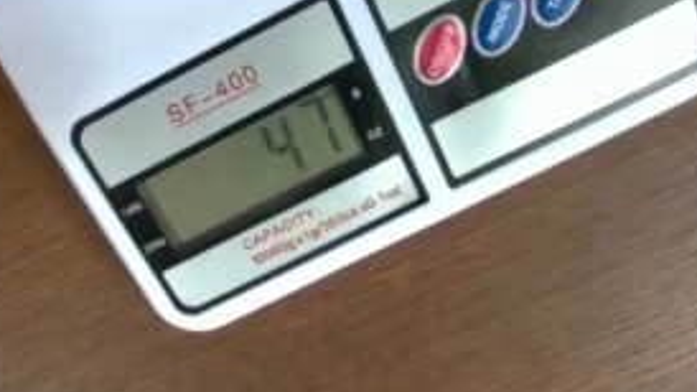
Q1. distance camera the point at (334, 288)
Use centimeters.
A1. about 22.2 cm

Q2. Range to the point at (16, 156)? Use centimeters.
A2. about 21.1 cm

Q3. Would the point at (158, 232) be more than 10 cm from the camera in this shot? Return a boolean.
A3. true

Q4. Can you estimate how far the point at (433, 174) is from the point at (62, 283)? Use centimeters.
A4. about 10.3 cm

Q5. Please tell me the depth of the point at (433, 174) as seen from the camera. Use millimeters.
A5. about 202 mm

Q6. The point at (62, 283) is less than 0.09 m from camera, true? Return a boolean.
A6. false

